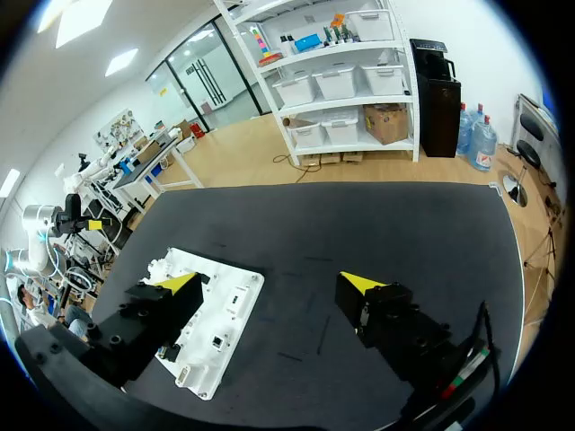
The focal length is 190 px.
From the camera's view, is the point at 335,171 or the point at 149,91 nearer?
the point at 335,171

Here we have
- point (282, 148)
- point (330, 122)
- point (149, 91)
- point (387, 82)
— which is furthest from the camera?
point (149, 91)

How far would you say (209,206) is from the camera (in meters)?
0.516

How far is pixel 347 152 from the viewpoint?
4.886 ft

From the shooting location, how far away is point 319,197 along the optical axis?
378mm

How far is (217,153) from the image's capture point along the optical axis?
2.654 m

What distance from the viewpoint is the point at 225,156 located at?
2.476 meters

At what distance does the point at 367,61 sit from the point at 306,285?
1.750 meters

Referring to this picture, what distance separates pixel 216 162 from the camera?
8.141 ft

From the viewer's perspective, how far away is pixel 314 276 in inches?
10.80

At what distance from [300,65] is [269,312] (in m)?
1.840

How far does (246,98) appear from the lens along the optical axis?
2866mm

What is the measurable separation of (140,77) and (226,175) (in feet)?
10.542

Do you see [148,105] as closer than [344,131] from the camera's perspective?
No

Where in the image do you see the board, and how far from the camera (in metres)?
(243, 295), 0.267 metres

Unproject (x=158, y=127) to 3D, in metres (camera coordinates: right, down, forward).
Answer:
(-2.327, -1.619, 2.934)

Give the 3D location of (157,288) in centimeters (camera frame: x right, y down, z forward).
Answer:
(-5.7, 3.7, 7.1)

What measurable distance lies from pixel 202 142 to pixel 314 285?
386.6 cm
